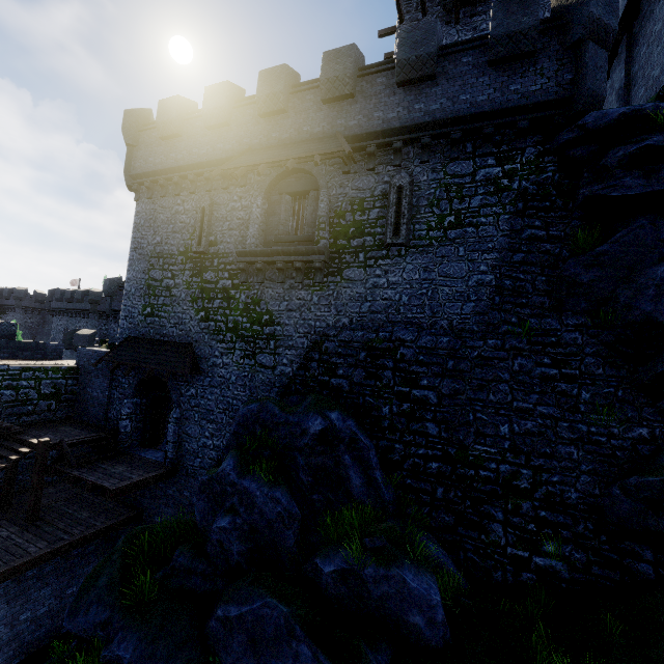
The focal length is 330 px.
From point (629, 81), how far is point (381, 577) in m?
18.2

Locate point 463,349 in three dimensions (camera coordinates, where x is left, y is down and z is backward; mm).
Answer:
(-4166, 543, -10539)

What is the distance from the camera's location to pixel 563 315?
9.53 meters

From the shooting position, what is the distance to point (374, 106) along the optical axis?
1246 cm

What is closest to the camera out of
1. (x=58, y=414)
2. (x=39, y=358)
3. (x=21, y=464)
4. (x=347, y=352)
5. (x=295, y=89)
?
(x=347, y=352)

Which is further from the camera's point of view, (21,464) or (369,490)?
(21,464)

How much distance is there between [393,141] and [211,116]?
883 cm

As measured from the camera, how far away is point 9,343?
18.0 metres

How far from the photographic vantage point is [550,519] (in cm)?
859

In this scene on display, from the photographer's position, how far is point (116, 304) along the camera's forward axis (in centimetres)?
3434

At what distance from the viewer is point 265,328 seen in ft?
45.5

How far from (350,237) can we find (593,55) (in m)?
8.81

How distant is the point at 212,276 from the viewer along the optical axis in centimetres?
1525

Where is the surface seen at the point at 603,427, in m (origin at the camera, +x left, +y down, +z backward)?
(-7.04, 2.49, -8.61)

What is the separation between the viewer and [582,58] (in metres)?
9.80

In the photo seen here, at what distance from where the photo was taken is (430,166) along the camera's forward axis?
1182 cm

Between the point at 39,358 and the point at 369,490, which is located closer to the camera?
the point at 369,490

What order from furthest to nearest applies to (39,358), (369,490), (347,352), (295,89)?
(39,358) → (295,89) → (347,352) → (369,490)

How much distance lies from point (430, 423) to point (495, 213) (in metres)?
7.12

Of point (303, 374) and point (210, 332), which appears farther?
point (210, 332)

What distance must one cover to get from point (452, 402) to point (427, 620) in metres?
5.41

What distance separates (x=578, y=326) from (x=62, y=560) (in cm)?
1995

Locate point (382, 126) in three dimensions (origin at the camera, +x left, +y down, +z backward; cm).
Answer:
(-186, -760, -1225)
